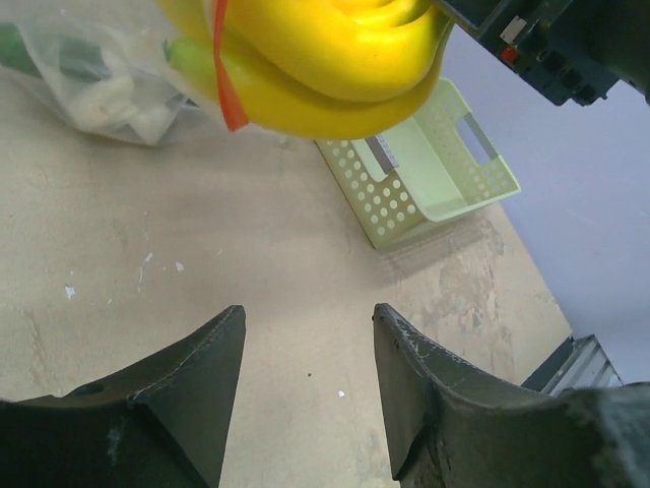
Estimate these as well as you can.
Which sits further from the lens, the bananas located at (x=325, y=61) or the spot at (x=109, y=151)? the spot at (x=109, y=151)
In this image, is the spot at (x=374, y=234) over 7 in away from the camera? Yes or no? yes
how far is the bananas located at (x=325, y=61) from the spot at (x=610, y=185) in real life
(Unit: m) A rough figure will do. 0.67 m
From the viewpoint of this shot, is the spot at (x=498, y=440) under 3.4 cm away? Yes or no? no
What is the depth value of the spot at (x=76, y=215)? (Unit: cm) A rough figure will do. 26 cm
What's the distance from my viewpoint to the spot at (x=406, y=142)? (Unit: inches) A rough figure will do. 24 in
